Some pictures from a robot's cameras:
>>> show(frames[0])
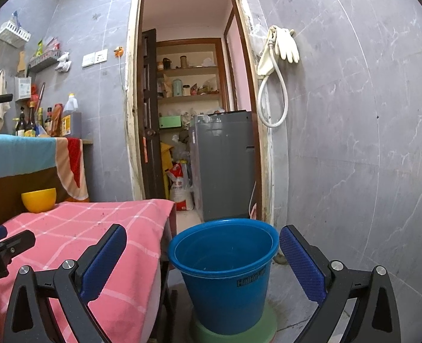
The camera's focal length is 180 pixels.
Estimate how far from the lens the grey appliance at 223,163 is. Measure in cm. The grey appliance at 223,163 sits about 131.8cm away.
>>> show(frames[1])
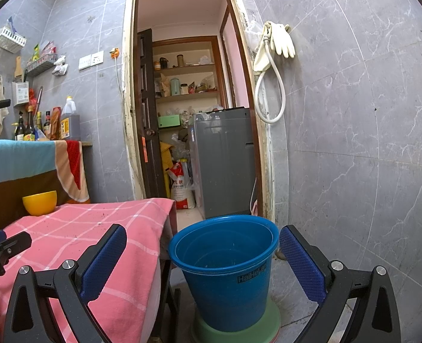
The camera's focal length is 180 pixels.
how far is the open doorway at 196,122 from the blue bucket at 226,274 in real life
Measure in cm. I get 109.7cm.
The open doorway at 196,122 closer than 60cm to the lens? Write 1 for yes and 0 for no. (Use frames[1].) 0
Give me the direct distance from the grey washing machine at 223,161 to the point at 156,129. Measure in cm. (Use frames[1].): The distance is about 78.2cm.
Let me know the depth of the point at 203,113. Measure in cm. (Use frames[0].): Depth: 217.9cm.
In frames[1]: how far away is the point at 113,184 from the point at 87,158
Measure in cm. Estimated: 21.3cm.
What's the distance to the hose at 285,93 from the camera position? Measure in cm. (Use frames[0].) Somewhere near 79.2cm.
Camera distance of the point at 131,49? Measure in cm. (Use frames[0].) Roughly 79.3cm from the viewpoint.
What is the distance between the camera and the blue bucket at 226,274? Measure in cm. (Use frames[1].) Close to 29.1cm.
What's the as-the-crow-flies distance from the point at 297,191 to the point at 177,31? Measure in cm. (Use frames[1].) About 233.5cm apart.
